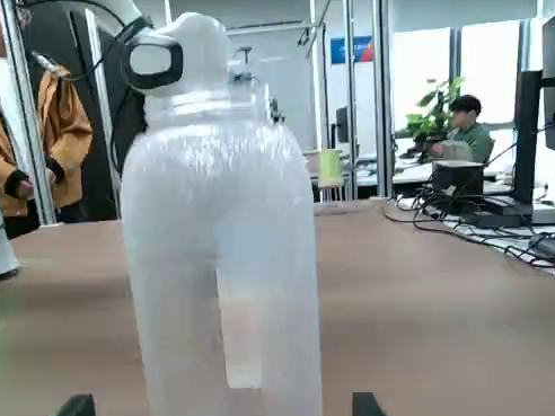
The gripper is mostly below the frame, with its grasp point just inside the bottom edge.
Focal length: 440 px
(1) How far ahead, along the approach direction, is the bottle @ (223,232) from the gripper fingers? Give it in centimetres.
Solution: 2.4cm
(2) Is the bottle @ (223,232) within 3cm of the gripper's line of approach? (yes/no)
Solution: no
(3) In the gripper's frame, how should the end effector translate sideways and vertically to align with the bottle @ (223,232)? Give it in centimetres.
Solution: 0.3cm to the left; 5.7cm up
